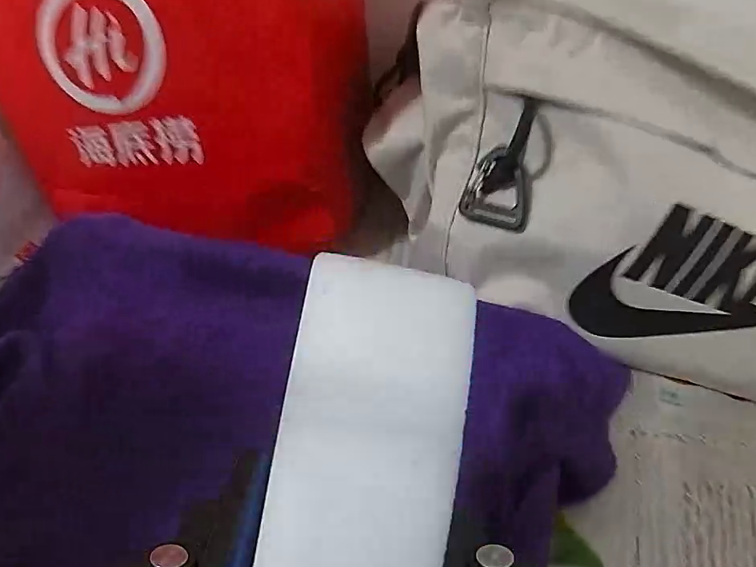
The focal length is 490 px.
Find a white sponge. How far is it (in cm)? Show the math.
Pixel: (362, 483)
Edges: (268, 482), (451, 515)
Apparent size = √((451 − 268)² + (515 − 482)²) = 186 px
True size ≈ 3.2 cm
Distance from the camera = focal length × true size / apparent size = 490 × 3.2 / 186 = 8.4 cm
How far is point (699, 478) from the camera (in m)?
0.190
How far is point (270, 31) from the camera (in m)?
0.189
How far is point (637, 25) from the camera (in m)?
0.152
